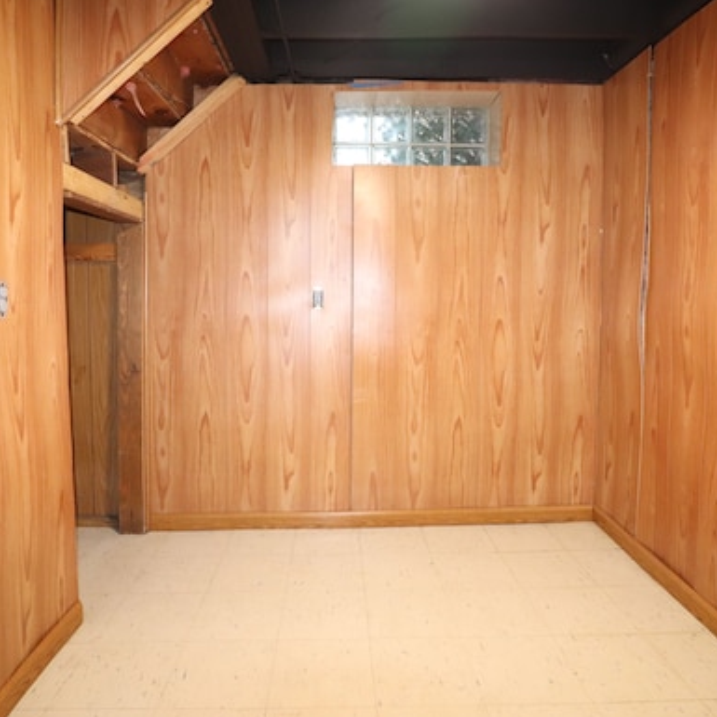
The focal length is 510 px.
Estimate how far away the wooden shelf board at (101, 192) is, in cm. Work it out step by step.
Opposite edges: (62, 182), (143, 219)
Physical span: about 42.2 cm
Span in the image = sqrt((143 - 62)^2 + (219 - 182)^2) = 89 px
Depth = focal length * physical span / span in the image = 510 * 42.2 / 89 = 241.8 cm
